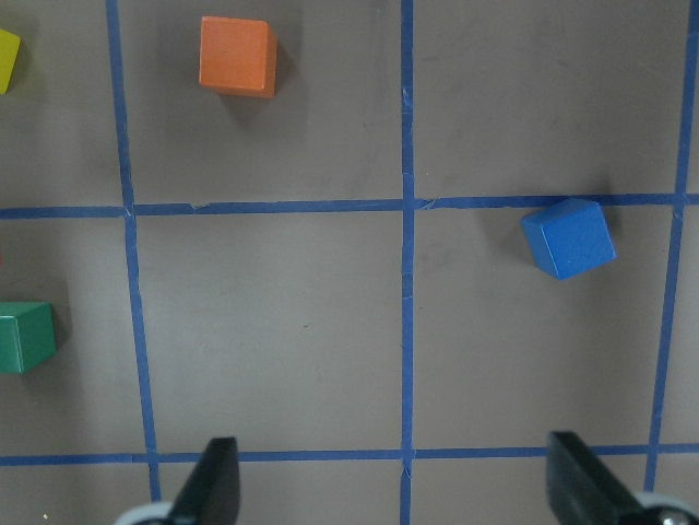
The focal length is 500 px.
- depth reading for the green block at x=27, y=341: 0.42 m.
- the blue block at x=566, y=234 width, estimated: 0.06 m.
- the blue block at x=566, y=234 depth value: 0.40 m.
